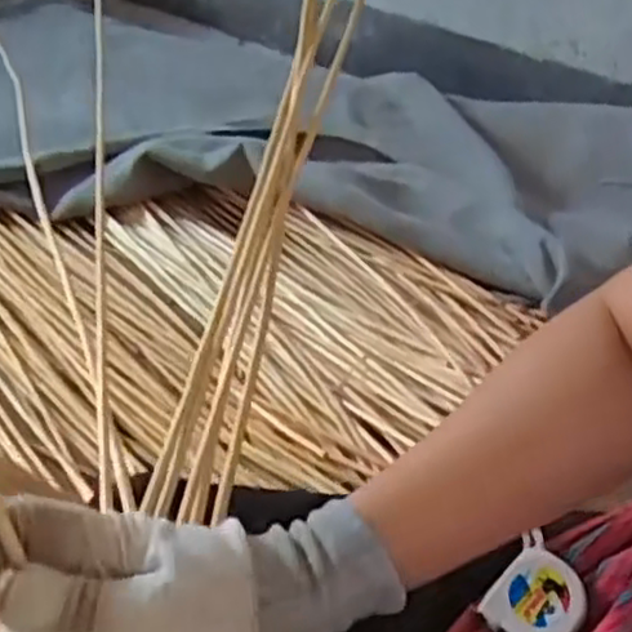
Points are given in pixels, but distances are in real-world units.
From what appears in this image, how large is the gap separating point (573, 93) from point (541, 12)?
6.53 inches

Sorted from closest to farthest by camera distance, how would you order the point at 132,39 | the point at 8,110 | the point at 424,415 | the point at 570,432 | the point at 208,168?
the point at 570,432
the point at 424,415
the point at 208,168
the point at 8,110
the point at 132,39

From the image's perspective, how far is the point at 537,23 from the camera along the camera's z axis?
151.1 cm

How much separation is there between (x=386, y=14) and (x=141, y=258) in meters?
0.728

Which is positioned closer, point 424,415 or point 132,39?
point 424,415

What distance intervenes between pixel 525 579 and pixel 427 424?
499mm

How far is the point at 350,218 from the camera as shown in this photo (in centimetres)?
117.7

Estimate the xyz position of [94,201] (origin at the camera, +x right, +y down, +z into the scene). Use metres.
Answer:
(-0.336, -0.177, 1.314)

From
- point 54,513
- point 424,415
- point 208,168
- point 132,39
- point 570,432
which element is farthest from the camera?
point 132,39

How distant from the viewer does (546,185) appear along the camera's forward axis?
1.355m

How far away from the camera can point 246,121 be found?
1.409 m

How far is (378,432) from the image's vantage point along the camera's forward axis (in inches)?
39.24

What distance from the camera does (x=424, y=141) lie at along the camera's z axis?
1448 mm

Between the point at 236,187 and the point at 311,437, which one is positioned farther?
the point at 236,187

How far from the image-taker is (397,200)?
4.041 feet

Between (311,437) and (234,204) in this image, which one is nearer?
(311,437)

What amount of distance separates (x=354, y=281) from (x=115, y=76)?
0.629m

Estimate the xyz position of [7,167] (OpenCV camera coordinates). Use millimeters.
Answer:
(-483, -237, 1358)

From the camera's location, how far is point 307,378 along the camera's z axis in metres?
1.069

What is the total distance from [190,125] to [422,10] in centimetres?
55.2

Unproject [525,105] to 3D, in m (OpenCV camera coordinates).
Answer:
(0.401, -0.404, 1.554)

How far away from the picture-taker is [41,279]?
4.080 ft

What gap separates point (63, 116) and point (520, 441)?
1.316 metres
